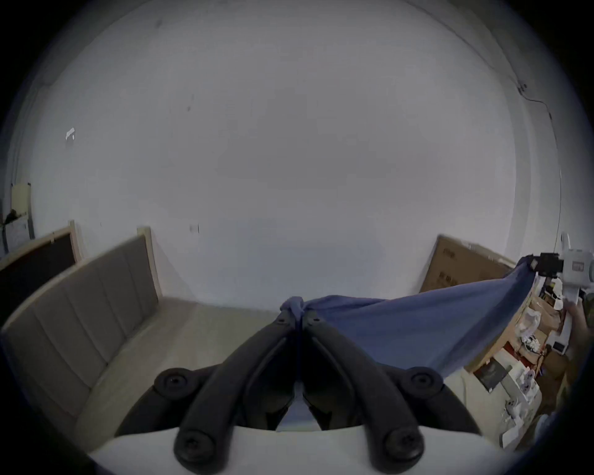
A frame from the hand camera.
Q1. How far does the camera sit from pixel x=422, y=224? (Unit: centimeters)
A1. 76.8 centimeters

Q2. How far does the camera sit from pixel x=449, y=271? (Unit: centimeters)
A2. 70.3 centimeters

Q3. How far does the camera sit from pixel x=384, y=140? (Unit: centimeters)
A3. 63.6 centimeters

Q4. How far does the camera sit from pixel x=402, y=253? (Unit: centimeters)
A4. 80.5 centimeters

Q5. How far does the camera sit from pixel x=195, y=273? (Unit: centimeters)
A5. 73.8 centimeters

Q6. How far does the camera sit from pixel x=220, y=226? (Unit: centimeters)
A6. 68.9 centimeters

